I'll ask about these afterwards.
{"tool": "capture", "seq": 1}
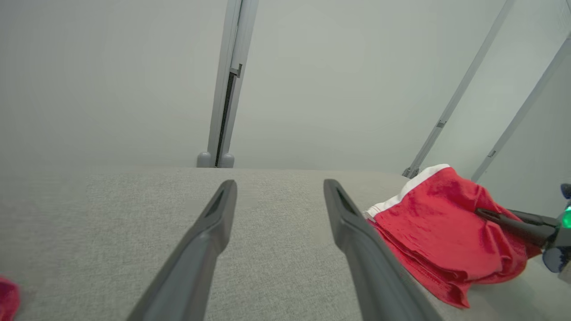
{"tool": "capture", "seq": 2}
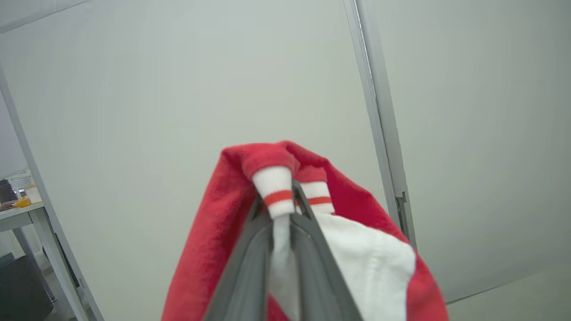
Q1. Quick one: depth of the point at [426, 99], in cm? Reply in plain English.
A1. The range from the camera to the point at [426, 99] is 61 centimetres.

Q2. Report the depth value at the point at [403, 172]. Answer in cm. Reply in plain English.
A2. Judging by eye, the point at [403, 172] is 64 centimetres from the camera.

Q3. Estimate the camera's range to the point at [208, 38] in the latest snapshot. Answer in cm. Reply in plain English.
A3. The camera depth at the point at [208, 38] in the latest snapshot is 55 centimetres.

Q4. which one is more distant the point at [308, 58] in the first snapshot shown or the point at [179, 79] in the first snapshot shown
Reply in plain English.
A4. Comparing the point at [179, 79] in the first snapshot shown and the point at [308, 58] in the first snapshot shown, the more distant object is the point at [308, 58] in the first snapshot shown.

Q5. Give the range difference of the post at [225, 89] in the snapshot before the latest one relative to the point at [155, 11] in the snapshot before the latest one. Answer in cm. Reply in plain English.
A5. The depth of the post at [225, 89] in the snapshot before the latest one exceeds that of the point at [155, 11] in the snapshot before the latest one by 15 centimetres.

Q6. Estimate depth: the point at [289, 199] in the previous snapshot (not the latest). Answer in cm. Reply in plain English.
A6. From where the picture was taken, the point at [289, 199] in the previous snapshot (not the latest) is about 32 centimetres away.

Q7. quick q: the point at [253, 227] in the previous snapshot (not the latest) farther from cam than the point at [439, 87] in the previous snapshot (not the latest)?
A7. Nope.

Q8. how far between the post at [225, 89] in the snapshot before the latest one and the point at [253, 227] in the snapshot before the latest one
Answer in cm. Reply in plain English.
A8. From the post at [225, 89] in the snapshot before the latest one to the point at [253, 227] in the snapshot before the latest one it is 46 centimetres.

